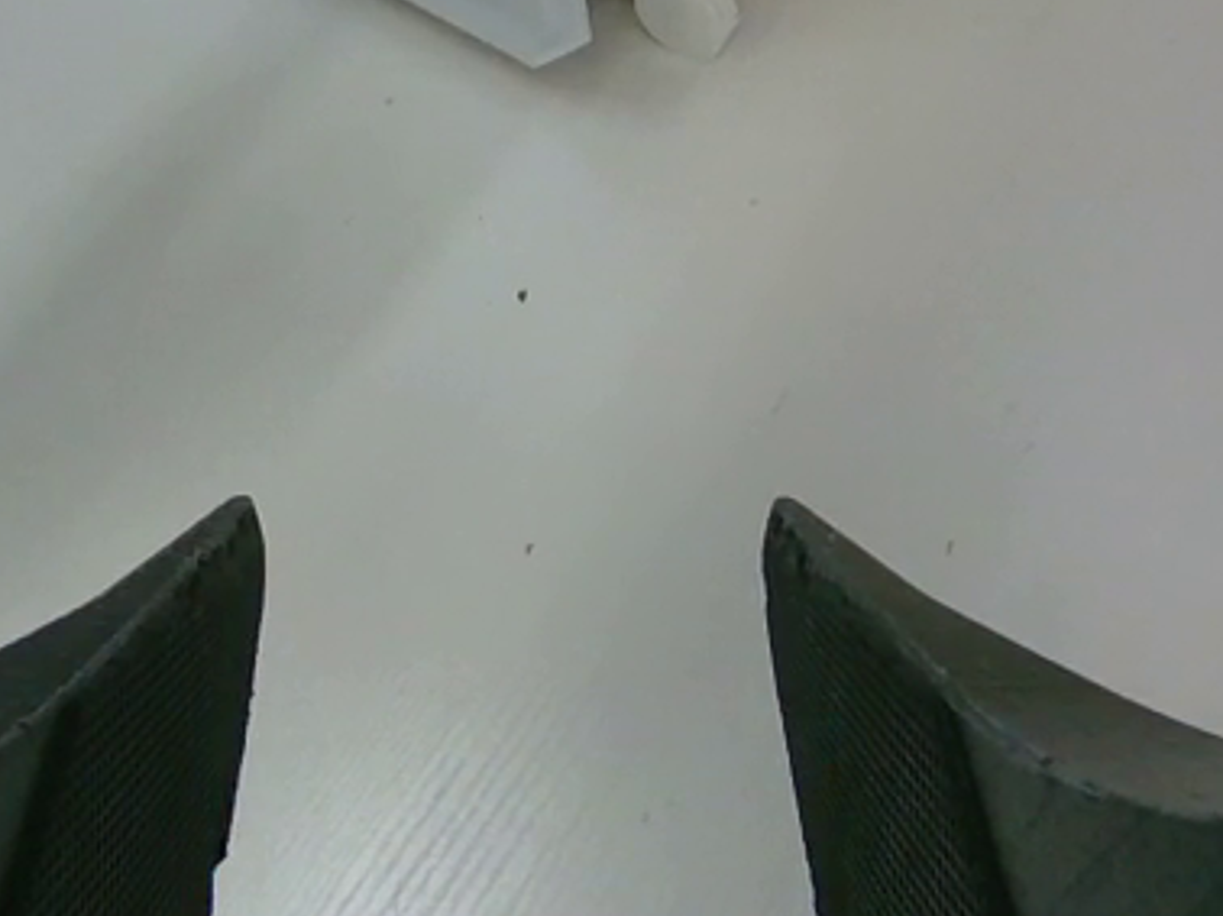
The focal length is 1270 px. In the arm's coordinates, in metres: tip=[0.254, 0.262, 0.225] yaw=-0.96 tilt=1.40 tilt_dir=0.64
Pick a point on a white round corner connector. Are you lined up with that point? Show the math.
White round corner connector: pixel (684, 8)
Going straight down, the gripper lands at: (675, 841)
Offset right in the picture ≈ 0.025 m
Offset up in the picture ≈ 0.266 m
Picture right, in the arm's axes = (cos(yaw), sin(yaw)) = (cos(-0.96), sin(-0.96)) = (0.574, -0.819)
Picture up, in the arm's axes = (-sin(yaw), cos(yaw)) = (0.819, 0.574)
Move = offset right × picture right + offset up × picture up = 0.025 × (0.574, -0.819) + 0.266 × (0.819, 0.574) = (0.232, 0.132) m
Target = tip + move = (0.254, 0.262) + (0.232, 0.132) = (0.486, 0.394) m
Distance to move = √(0.232² + 0.132²) = 0.267 m
Lined up (within 0.02 m)? 0.267 ≥ 0.02, so no
